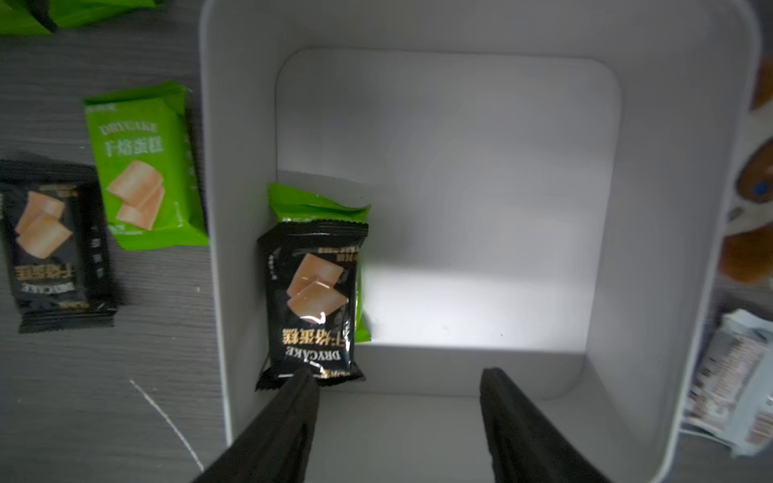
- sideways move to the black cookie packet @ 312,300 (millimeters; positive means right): -34
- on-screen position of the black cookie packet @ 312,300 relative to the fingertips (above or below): above
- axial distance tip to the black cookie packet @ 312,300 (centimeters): 3.3
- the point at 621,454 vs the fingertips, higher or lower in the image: lower
